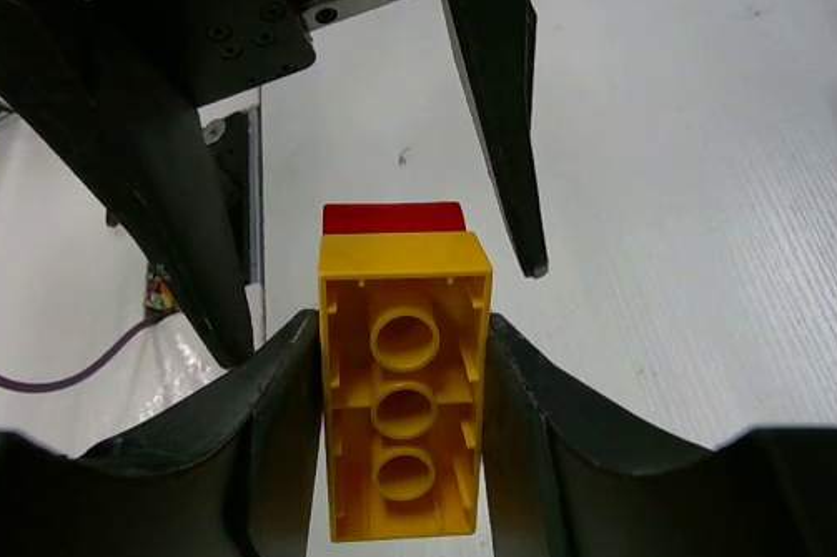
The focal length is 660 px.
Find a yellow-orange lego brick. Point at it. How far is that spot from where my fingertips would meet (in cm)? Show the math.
Where the fingertips would meet: pixel (400, 325), depth ≈ 14.9 cm
Yellow-orange lego brick: pixel (403, 295), depth ≈ 12.4 cm
Ahead = object depth − fingertip depth = 12.4 − 14.9 = -2.5 cm
Right of the fingertips ≈ 0.1 cm
Down from the fingertips ≈ -0.9 cm
Distance = √(ahead² + right² + down²) = √((-2.5)² + 0.1² + (-0.9)²) = 2.7 cm
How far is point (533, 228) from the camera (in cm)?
14.8
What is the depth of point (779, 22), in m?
0.436
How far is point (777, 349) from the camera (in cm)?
35.0
